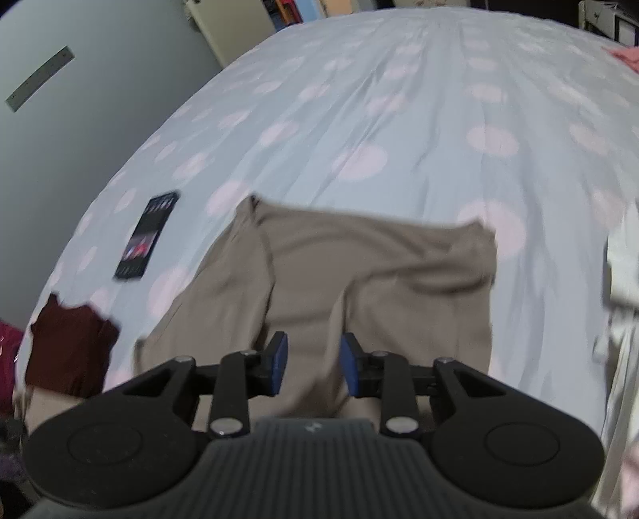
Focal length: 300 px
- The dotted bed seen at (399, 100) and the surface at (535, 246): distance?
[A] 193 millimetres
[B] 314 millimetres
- [B]
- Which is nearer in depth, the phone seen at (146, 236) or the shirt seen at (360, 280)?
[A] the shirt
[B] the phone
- [A]
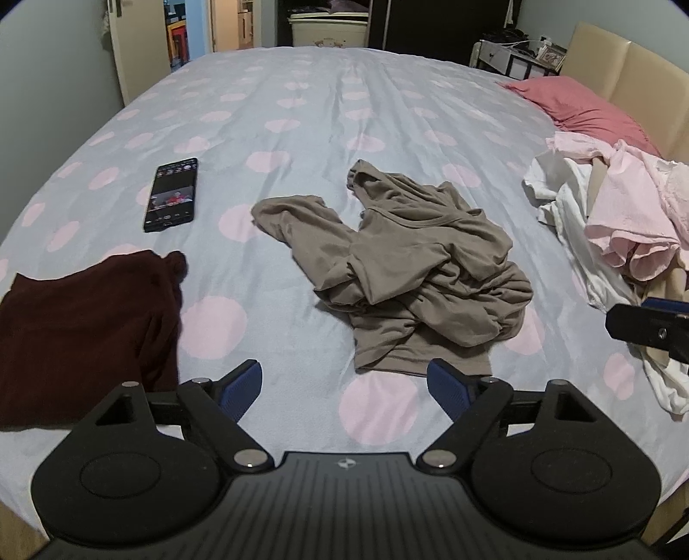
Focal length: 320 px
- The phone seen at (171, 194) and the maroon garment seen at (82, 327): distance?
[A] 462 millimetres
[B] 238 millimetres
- [B]
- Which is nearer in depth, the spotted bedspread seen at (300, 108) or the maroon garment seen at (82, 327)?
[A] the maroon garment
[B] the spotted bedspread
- [A]
